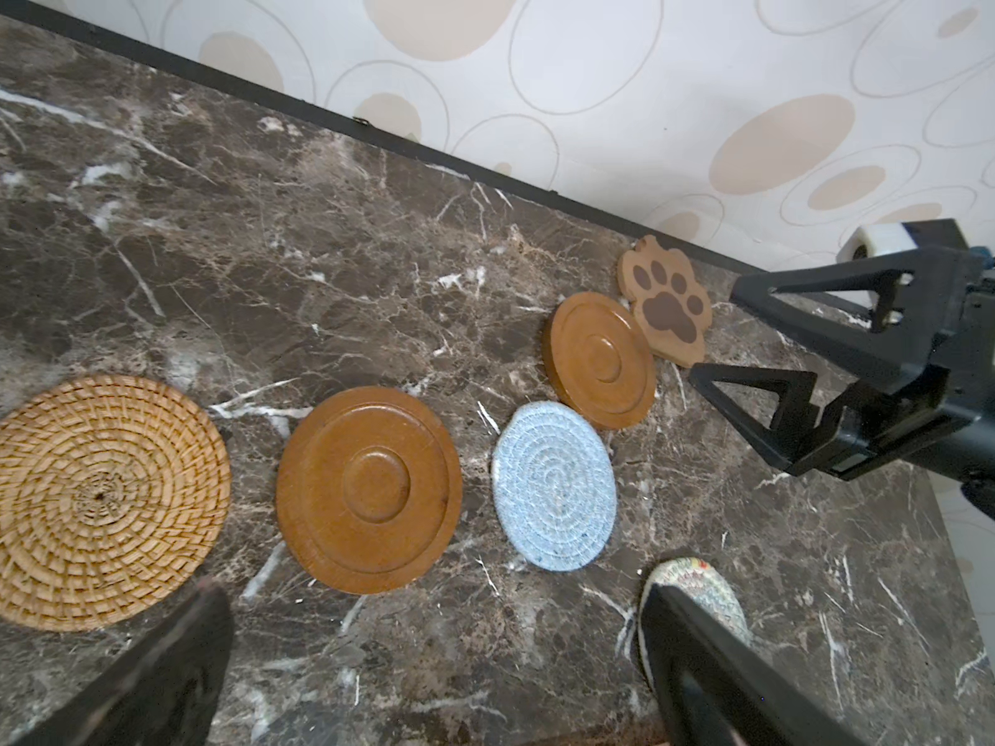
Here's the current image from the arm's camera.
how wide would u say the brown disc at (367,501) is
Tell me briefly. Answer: 4.2 inches or so.
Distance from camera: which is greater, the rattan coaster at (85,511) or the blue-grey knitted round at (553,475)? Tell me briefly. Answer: Looks like the blue-grey knitted round.
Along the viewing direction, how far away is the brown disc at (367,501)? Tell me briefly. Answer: 9.5 inches from the camera.
